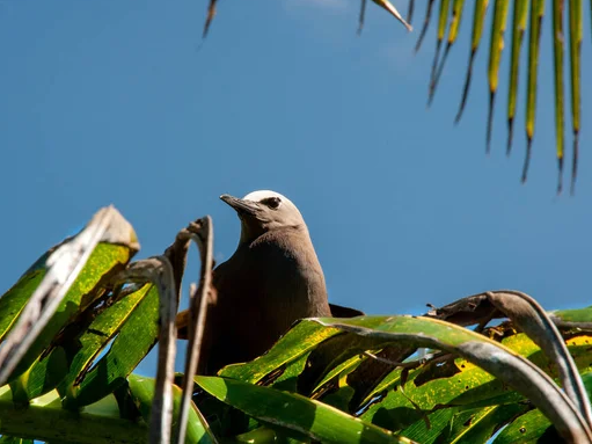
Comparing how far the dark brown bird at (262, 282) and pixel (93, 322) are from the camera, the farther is the dark brown bird at (262, 282).
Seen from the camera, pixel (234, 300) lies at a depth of 105.7 centimetres.
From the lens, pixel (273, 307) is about 104.4 centimetres away.
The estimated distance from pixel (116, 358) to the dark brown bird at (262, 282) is 32.1 centimetres.
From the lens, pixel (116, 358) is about 75.4 centimetres away.
